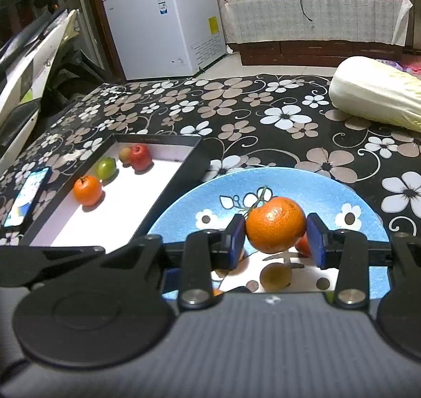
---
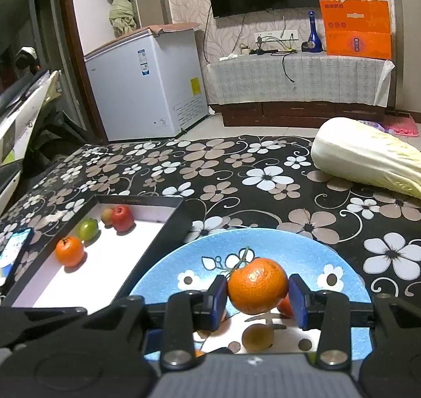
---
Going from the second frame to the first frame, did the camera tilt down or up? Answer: Down
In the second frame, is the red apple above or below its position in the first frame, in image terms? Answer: Below
